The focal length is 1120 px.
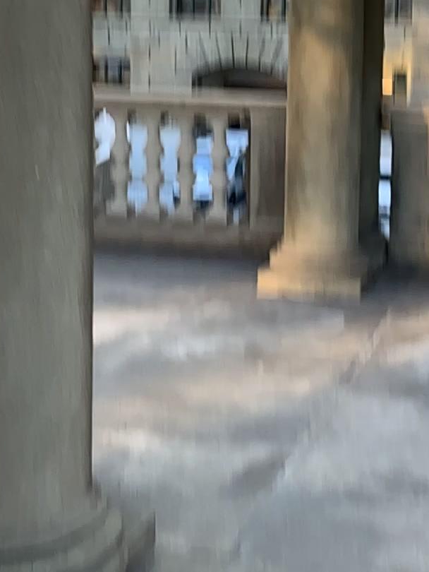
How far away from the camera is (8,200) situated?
264 centimetres

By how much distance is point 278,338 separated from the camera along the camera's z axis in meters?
5.02

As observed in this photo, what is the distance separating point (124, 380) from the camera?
4.28m

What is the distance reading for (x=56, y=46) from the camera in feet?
8.51

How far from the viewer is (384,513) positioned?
3275 millimetres

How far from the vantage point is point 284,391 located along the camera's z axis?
167 inches

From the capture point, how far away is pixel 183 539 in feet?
10.3

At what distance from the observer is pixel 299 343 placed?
4963mm

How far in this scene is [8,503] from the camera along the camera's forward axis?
2807 millimetres

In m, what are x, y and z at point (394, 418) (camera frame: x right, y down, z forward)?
(0.63, 0.46, 3.96)

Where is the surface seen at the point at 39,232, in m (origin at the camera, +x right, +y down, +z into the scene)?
(-0.41, -0.13, 2.69)
